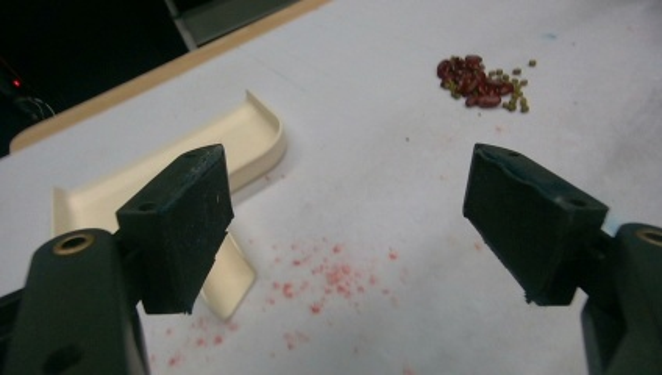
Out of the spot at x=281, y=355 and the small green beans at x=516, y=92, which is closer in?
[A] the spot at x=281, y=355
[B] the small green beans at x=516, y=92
A

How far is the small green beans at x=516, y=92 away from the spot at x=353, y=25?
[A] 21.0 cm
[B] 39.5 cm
A

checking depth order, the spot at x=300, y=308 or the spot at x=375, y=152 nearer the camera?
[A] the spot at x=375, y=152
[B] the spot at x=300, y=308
B

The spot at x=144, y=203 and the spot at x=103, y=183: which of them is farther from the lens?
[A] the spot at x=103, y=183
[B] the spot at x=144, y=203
A

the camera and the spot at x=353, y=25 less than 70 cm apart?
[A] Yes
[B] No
A

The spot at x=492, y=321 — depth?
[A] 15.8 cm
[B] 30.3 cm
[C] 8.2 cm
A

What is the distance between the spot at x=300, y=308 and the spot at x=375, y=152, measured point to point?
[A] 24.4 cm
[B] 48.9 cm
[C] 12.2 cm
C

